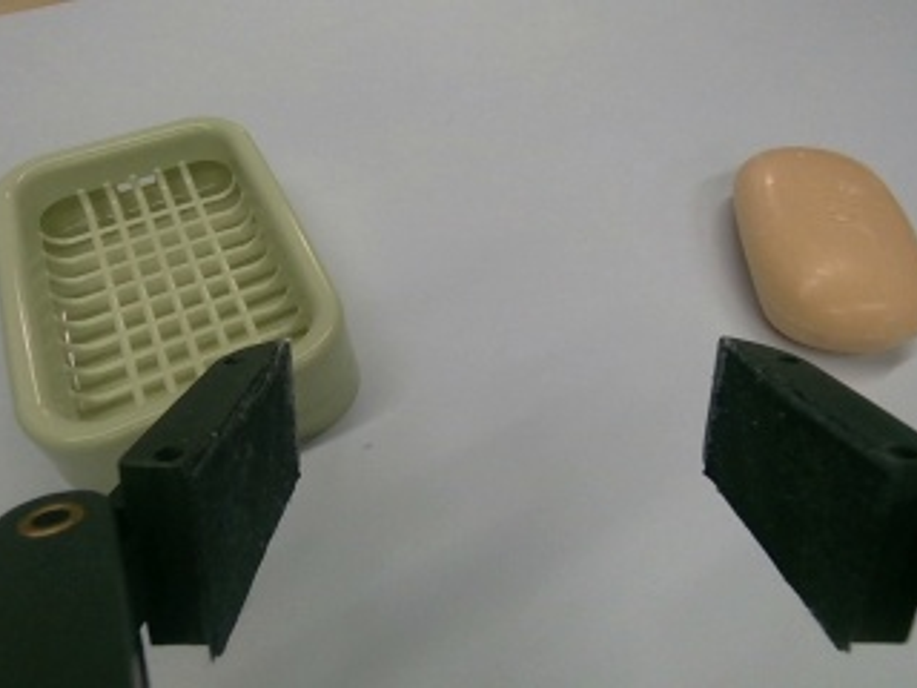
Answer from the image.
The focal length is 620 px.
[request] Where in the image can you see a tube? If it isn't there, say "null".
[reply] null
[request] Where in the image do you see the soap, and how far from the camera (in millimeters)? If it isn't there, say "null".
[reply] column 829, row 250, 198 mm
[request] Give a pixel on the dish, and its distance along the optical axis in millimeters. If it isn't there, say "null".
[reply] column 167, row 296, 192 mm
